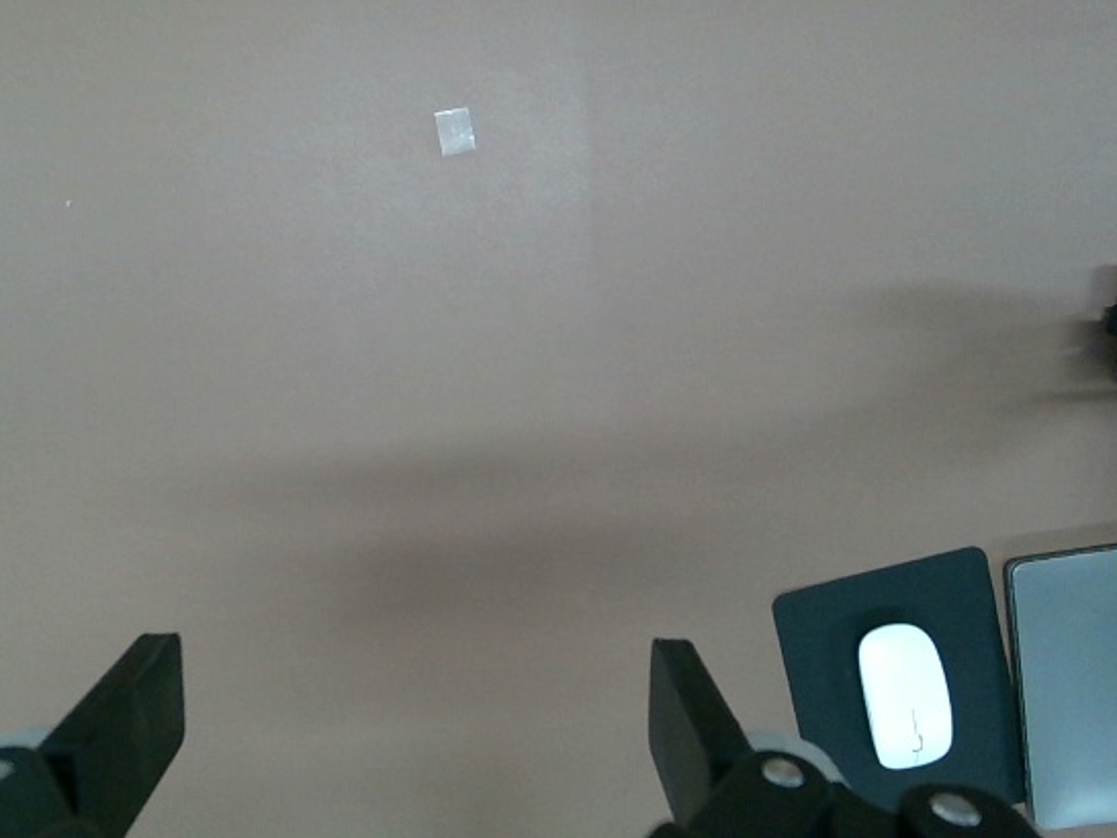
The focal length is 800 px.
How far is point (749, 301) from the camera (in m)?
0.56
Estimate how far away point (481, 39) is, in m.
0.55
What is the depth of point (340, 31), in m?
0.55
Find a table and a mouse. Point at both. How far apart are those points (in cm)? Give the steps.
Table: pixel (410, 677), depth ≈ 59.3 cm
Mouse: pixel (905, 693), depth ≈ 57.2 cm
Offset in the image plane ≈ 36.1 cm
Depth offset = 59.3 − 57.2 = 2.1 cm
Distance = √(offset in the image plane² + depth offset²) = √(36.1² + 2.1²) = 36.2 cm
